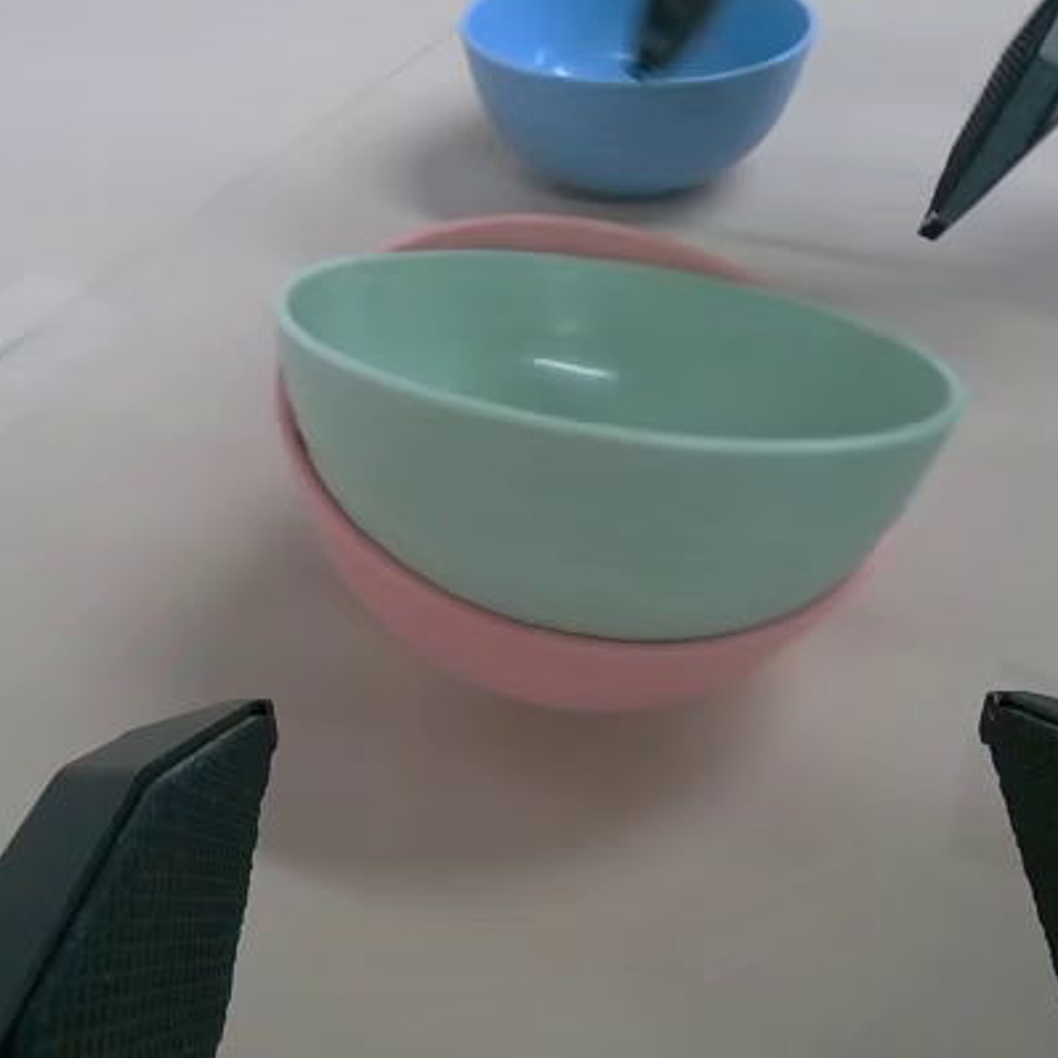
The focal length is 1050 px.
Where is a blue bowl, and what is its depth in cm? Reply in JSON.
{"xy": [639, 86], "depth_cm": 34.5}
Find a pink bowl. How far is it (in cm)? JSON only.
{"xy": [543, 636], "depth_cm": 18.5}
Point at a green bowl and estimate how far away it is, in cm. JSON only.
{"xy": [612, 437], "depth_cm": 15.5}
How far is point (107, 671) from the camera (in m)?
0.237
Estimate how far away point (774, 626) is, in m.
0.192
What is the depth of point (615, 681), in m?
0.194
